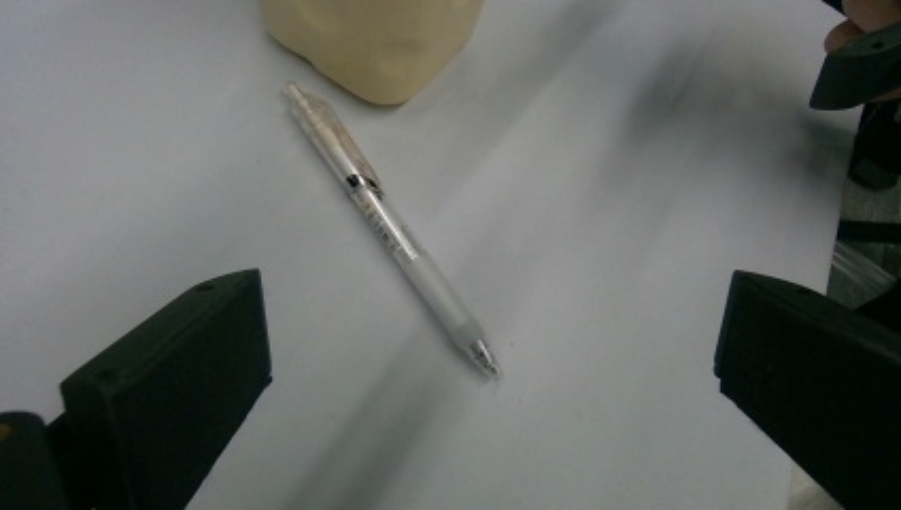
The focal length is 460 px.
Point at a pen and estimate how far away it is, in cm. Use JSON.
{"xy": [387, 226], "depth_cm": 18.0}
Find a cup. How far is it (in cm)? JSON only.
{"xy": [370, 41], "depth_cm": 17.7}
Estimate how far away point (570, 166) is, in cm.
22.9
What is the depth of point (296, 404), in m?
0.157
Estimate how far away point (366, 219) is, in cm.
19.0
